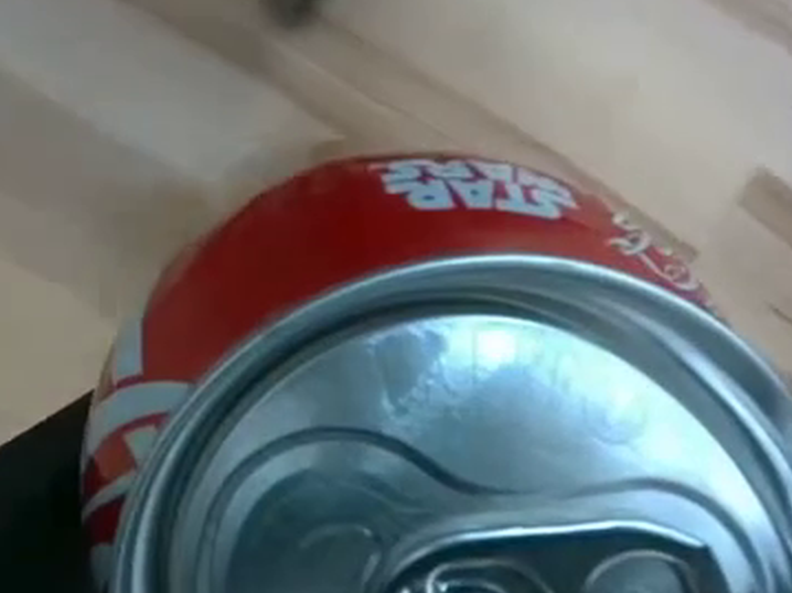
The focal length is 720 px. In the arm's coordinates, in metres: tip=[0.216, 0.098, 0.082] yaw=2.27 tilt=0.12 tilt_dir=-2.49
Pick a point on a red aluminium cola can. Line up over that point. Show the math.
Red aluminium cola can: pixel (462, 444)
Where the gripper would land: (390, 410)
Offset right in the picture ≈ 0.000 m
Offset up in the picture ≈ 0.021 m (measured in the arm's xy plane; from this camera angle, the point appears below the landing spot)
Picture right, in the arm's axes = (cos(yaw), sin(yaw)) = (cos(2.27), sin(2.27)) = (-0.644, 0.765)
Picture up, in the arm's axes = (-sin(yaw), cos(yaw)) = (-0.765, -0.644)
Move = offset right × picture right + offset up × picture up = 0.000 × (-0.644, 0.765) + 0.021 × (-0.765, -0.644) = (-0.016, -0.014) m
Goal = tip + move = (0.216, 0.098) + (-0.016, -0.014) = (0.200, 0.084) m
Distance to move = √((-0.016)² + (-0.014)²) = 0.021 m
Lined up before moving (within 0.02 m)? 0.021 ≥ 0.02, so no
